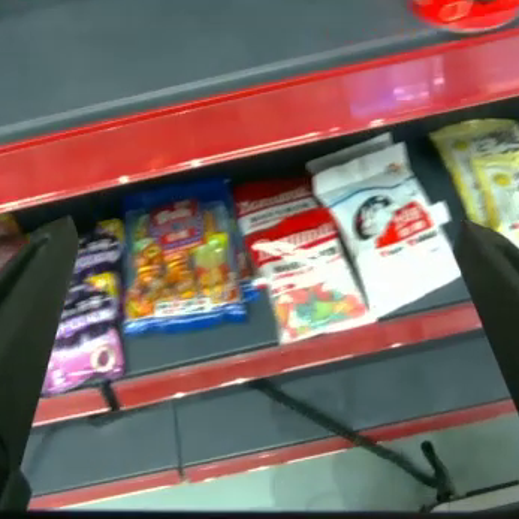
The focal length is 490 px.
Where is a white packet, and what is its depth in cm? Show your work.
Position in the image: (371, 192)
Endpoints: (359, 157), (424, 294)
Apparent size = √((424 - 359)² + (294 - 157)²) = 152 px
Actual size ≈ 20.7 cm
Depth = focal length × actual size / apparent size = 490 × 20.7 / 152 = 66.7 cm
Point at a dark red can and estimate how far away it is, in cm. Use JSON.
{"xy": [464, 5], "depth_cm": 27.3}
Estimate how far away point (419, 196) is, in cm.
66.2
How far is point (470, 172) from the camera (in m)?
0.702
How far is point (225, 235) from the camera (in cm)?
69.0
